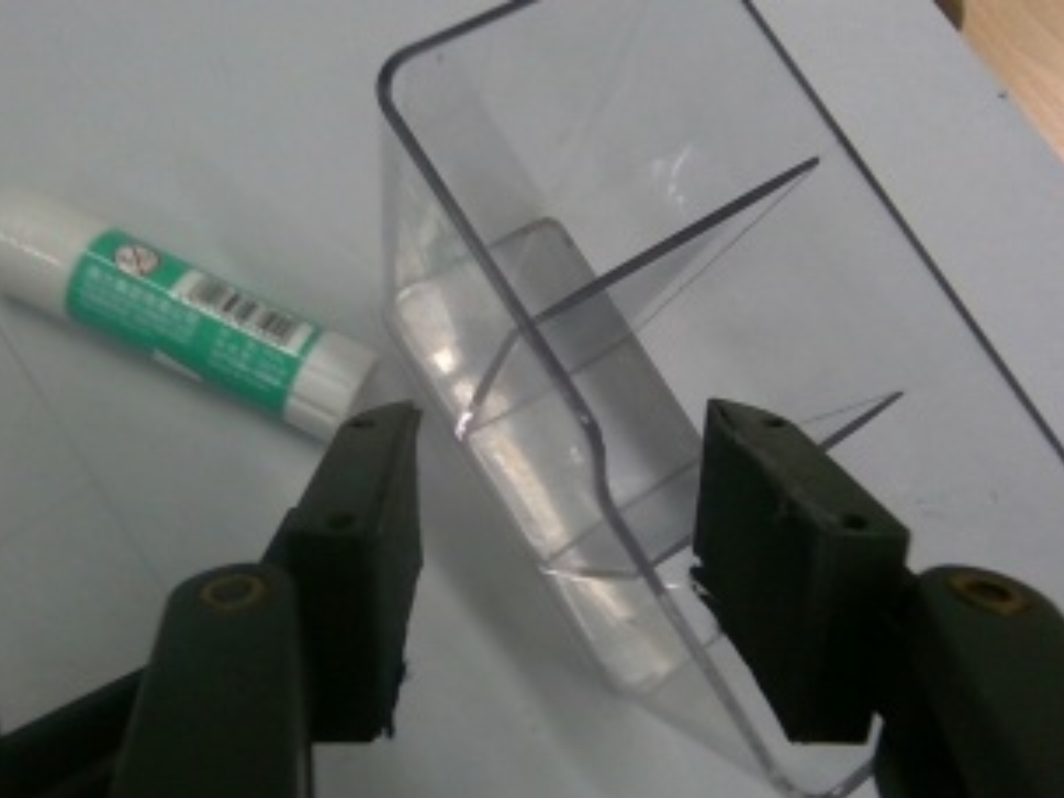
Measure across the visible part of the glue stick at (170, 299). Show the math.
True span: about 2.2 cm
Opposite edges: (147, 351), (186, 265)
Span in the image = sqrt((186 - 147)^2 + (351 - 265)^2) = 94 px
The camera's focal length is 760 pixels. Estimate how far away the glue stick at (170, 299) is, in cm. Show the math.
Depth = focal length * true span / span in the image = 760 * 2.2 / 94 = 17.8 cm
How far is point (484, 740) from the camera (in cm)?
19.2
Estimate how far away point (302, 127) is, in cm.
21.4
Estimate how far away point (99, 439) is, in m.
0.192
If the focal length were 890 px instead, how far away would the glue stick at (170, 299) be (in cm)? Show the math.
Depth = focal length * true span / span in the image = 890 * 2.2 / 94 = 20.8 cm
